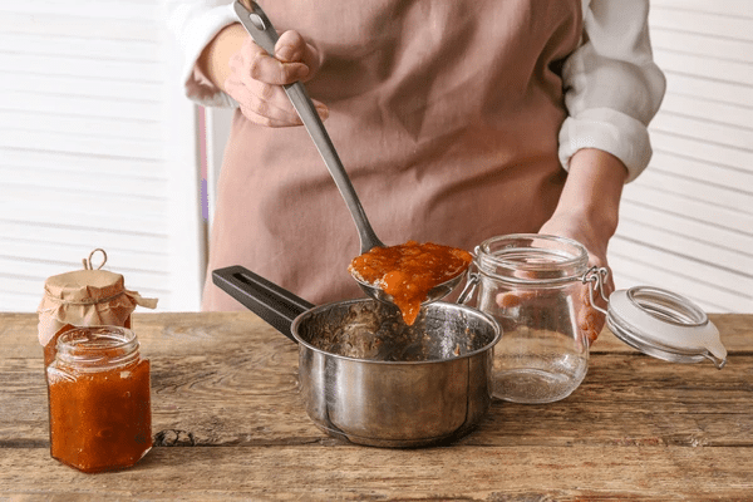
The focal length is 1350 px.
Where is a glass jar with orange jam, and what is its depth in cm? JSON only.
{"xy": [99, 399], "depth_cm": 98.0}
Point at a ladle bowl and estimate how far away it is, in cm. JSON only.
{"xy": [429, 298], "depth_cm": 110.9}
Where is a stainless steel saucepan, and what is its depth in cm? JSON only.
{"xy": [380, 362], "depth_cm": 97.8}
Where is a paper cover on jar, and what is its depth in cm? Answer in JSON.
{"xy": [87, 300], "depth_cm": 106.5}
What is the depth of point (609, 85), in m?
1.344
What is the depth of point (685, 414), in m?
1.082
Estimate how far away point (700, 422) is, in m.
1.070
